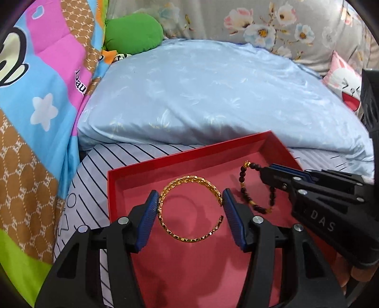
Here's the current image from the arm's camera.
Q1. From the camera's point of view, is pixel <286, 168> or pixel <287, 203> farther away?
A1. pixel <287, 203>

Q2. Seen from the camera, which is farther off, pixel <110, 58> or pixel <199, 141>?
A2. pixel <110, 58>

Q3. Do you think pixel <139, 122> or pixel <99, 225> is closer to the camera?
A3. pixel <99, 225>

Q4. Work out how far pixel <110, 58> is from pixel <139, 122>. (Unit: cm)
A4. 45.1

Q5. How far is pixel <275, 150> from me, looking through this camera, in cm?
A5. 19.9

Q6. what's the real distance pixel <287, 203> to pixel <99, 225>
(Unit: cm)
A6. 26.7

